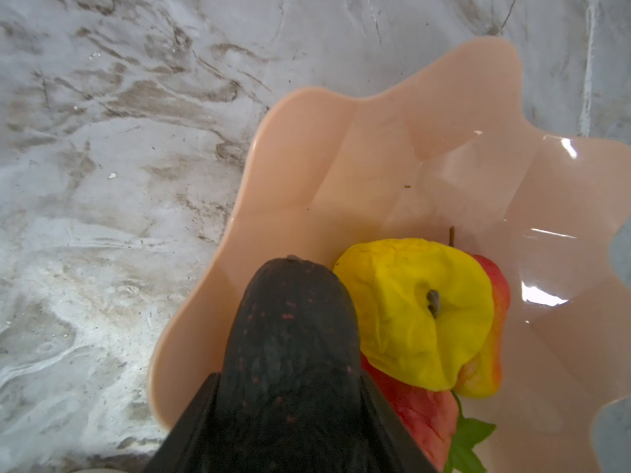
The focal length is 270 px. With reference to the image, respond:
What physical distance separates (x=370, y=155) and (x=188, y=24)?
0.400ft

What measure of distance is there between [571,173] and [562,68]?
12.4 cm

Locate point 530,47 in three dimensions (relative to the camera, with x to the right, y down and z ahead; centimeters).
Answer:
(15.7, -13.1, 21.3)

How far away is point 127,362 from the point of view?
0.138m

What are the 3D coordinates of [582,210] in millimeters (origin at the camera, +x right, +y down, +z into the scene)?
(145, -13, 162)

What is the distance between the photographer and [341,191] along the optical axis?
0.141 meters

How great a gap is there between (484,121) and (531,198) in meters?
0.060

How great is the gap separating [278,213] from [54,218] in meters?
0.119

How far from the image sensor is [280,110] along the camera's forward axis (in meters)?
0.089

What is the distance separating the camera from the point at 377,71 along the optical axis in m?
0.176

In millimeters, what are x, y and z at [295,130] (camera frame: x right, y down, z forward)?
(-8, -36, 97)

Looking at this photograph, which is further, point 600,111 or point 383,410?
point 600,111

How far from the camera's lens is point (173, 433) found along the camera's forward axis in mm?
63

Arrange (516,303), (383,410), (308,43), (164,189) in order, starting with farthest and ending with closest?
(516,303), (308,43), (164,189), (383,410)

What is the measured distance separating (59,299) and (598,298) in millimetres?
301

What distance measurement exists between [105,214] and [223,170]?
0.218 feet

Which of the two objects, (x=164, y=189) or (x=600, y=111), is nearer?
(x=164, y=189)

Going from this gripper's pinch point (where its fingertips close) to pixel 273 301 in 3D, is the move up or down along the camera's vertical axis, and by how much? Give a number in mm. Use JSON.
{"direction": "up", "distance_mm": 30}

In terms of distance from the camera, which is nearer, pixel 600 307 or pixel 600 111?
pixel 600 307

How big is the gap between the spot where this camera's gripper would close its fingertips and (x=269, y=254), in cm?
5.0

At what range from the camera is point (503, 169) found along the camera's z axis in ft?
0.518

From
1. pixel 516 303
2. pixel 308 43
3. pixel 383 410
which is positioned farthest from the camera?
pixel 516 303

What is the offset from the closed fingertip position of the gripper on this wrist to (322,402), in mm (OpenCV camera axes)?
(13, -5, -17)

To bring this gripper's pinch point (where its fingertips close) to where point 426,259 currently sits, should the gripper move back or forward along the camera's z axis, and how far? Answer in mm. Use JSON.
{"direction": "forward", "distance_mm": 20}

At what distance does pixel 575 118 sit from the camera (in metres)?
0.229

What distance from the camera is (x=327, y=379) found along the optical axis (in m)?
0.079

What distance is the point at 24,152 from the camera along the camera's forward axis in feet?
0.388
